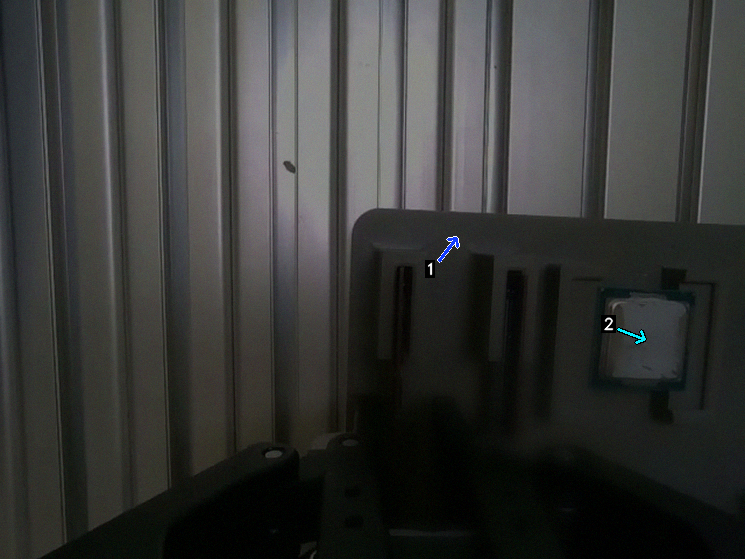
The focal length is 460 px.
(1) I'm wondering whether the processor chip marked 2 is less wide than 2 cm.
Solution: no
